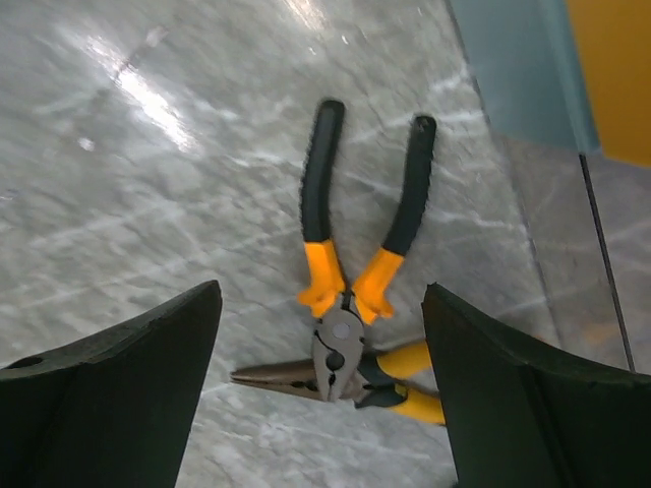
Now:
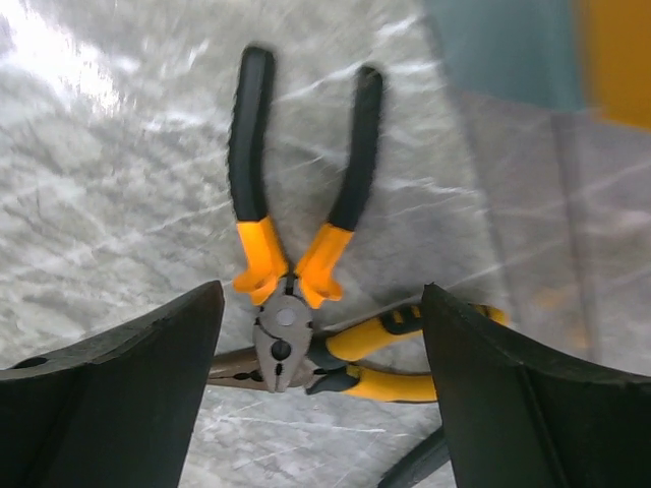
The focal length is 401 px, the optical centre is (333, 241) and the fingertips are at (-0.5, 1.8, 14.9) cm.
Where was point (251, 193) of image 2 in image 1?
[318, 218]
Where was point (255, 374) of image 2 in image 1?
[311, 384]
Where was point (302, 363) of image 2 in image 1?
[353, 376]
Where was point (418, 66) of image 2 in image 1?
[465, 115]
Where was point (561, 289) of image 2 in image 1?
[609, 325]
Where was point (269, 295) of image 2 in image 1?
[327, 309]
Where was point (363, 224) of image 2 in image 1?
[415, 251]
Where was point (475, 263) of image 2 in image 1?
[521, 294]
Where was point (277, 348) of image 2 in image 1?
[331, 358]
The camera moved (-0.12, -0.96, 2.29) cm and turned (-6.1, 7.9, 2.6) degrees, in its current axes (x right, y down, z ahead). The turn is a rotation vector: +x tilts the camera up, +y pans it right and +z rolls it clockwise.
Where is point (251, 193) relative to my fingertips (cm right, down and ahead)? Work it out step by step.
In image 1: (318, 218)
Lens distortion: small
With the camera's turn undone = (318, 218) rotated by (6.1, -7.9, -2.6) degrees = (259, 176)
Parallax in y = 176 − 193 = -17 px
Pixels from centre = 176 − 241 = -65 px
Depth = (focal length × move down − pixels from centre × move ahead) / parallax = (401 × (-0.96) − (-65) × 2.29) / (-17) = (-384.96 − (-148.85)) / (-17) = -236.11 / (-17) = 13.9 cm
Right of the camera = (x − centre x) × depth / focal length = (251 − 333) × 13.9 / 401 = -2.8 cm
Down from the camera = (y − centre y) × depth / focal length = (193 − 241) × 13.9 / 401 = -1.7 cm
Offset = (right, down, depth) − fingertips = (-2.8, -1.7, 13.9) − (-0.5, 1.8, 14.9) = (-2.3, -3.5, -1.0) cm
Between the fingers? no
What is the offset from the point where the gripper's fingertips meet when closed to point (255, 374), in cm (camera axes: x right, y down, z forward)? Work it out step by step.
In image 1: (311, 384)
Lens distortion: small
With the camera's turn undone = (311, 384) rotated by (6.1, -7.9, -2.6) degrees = (262, 341)
Parallax in y = 341 − 374 = -33 px
Pixels from centre = 341 − 241 = 100 px
Depth = (focal length × move down − pixels from centre × move ahead) / parallax = (401 × (-0.96) − 100 × 2.29) / (-33) = (-384.96 − 229) / (-33) = -613.96 / (-33) = 18.6 cm
Right of the camera = (x − centre x) × depth / focal length = (255 − 333) × 18.6 / 401 = -3.6 cm
Down from the camera = (y − centre y) × depth / focal length = (374 − 241) × 18.6 / 401 = 6.2 cm
Offset = (right, down, depth) − fingertips = (-3.6, 6.2, 18.6) − (-0.5, 1.8, 14.9) = (-3.1, 4.4, 3.7) cm
Between the fingers? no
